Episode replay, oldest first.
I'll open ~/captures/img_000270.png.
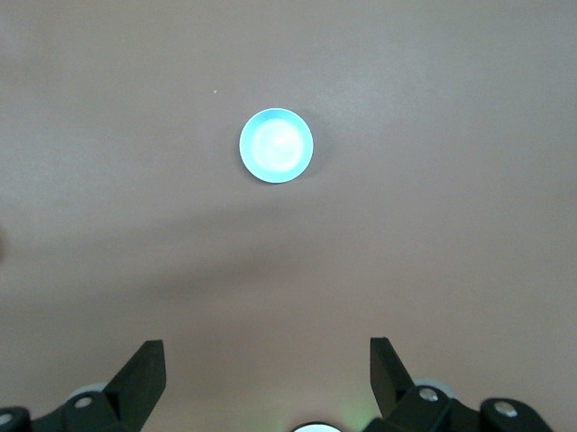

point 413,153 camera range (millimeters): 609
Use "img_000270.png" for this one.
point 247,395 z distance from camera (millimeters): 705
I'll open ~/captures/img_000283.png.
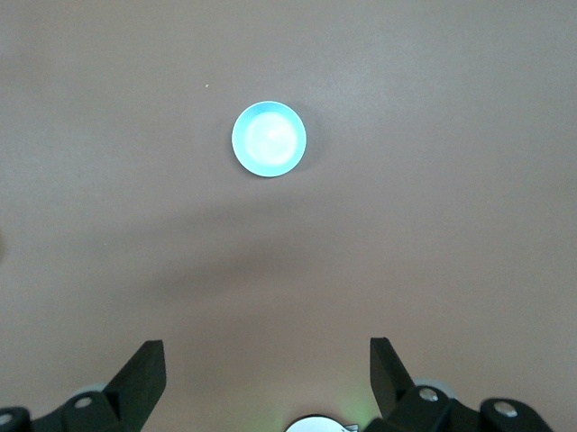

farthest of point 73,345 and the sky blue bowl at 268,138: point 73,345
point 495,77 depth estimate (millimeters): 580
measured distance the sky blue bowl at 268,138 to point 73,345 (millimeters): 566
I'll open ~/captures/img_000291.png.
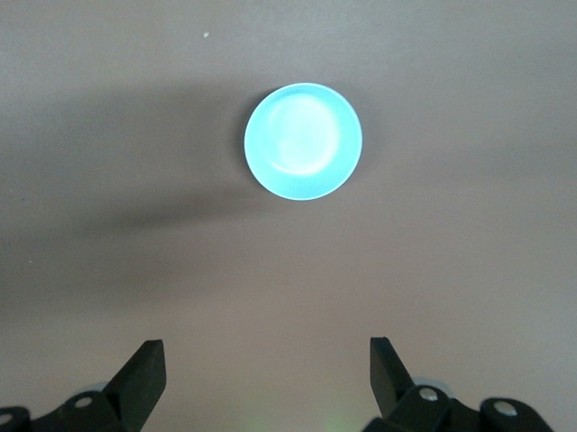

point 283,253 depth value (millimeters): 447
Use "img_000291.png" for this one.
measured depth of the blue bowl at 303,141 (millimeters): 384
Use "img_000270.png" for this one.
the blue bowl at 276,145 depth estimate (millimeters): 603
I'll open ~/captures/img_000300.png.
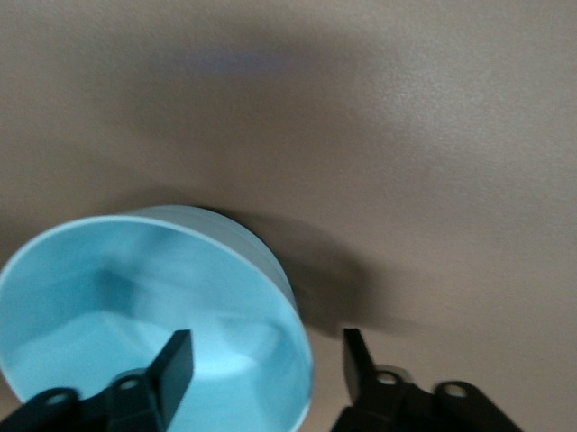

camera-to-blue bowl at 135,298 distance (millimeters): 170
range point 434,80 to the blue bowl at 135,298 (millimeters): 163
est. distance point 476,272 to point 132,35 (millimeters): 172
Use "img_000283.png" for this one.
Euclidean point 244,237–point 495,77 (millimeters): 510
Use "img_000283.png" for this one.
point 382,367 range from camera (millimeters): 126
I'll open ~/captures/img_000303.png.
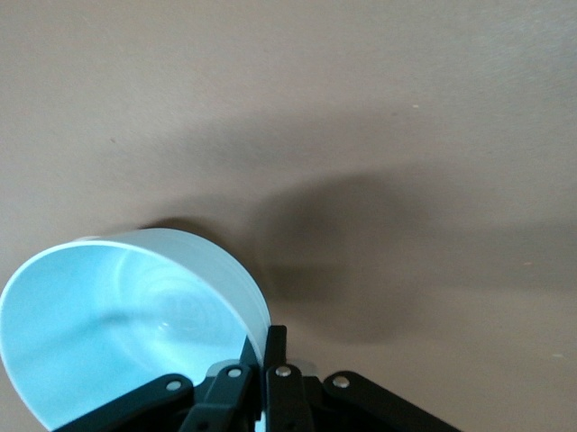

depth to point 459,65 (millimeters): 174
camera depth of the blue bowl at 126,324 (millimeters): 176
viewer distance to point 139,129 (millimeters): 240
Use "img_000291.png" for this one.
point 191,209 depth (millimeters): 413
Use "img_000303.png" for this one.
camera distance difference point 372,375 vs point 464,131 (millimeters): 62
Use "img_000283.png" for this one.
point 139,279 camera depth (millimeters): 661
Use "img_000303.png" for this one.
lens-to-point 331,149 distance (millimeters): 208
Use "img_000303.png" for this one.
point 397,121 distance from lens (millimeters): 192
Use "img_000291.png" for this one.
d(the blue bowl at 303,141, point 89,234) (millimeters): 277
